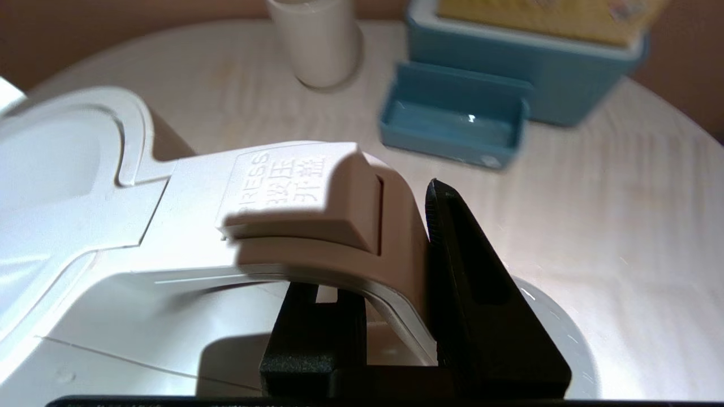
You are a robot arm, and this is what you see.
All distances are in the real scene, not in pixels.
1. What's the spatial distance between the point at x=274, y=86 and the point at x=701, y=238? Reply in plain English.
Approximately 16 inches.
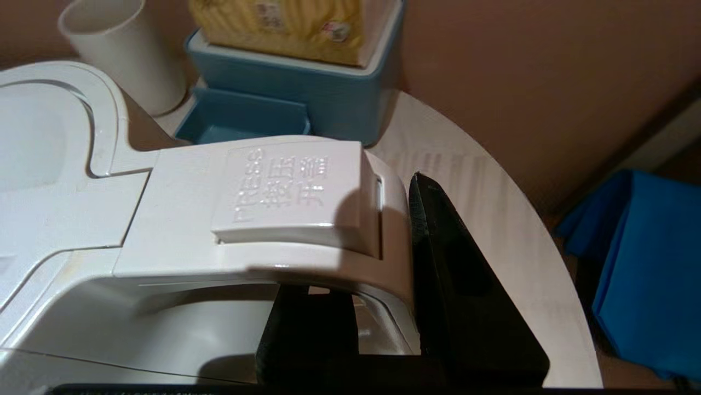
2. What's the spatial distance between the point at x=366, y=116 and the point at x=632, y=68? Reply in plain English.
Approximately 13 inches.
